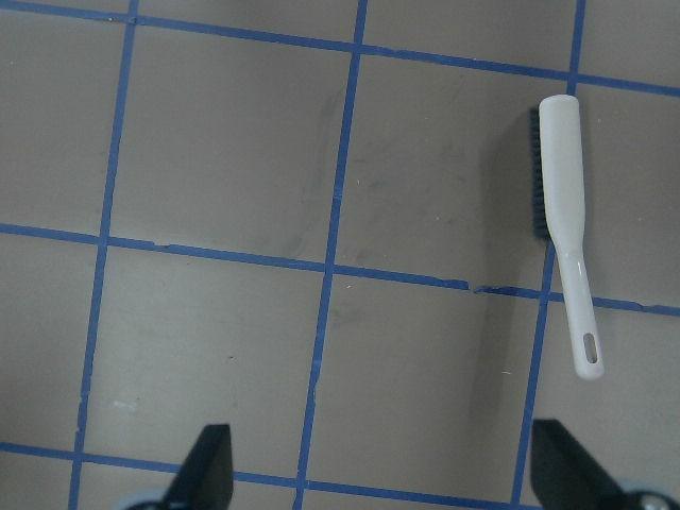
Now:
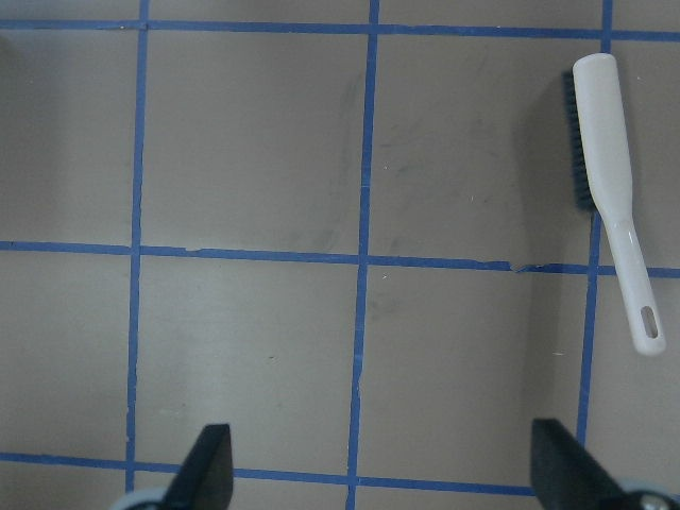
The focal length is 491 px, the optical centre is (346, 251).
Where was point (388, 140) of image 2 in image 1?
[362, 156]
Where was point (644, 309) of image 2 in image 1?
[586, 336]
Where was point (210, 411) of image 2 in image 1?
[165, 407]
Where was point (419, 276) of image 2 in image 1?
[381, 289]
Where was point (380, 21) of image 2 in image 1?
[364, 42]
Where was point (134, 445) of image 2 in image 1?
[84, 436]
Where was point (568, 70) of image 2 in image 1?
[535, 107]
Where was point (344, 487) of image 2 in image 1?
[293, 490]
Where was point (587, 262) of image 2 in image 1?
[539, 288]
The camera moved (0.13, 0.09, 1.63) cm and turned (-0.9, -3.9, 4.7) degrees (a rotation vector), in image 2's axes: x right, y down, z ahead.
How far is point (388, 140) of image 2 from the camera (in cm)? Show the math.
In image 1: (362, 156)
Lens distortion: small
Corrected for the turn = (362, 156) rotated by (0.9, 3.9, -4.7) degrees = (387, 145)
Disparity in y = 145 - 140 = 5 px, too small to triangulate
Estimated depth ≈ 51.3 cm
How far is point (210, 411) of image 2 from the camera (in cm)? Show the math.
In image 1: (165, 407)
Lens distortion: small
Corrected for the turn = (165, 407) rotated by (0.9, 3.9, -4.7) degrees = (215, 408)
Disparity in x = 215 - 210 = 5 px, too small to triangulate
Estimated depth ≈ 53.5 cm
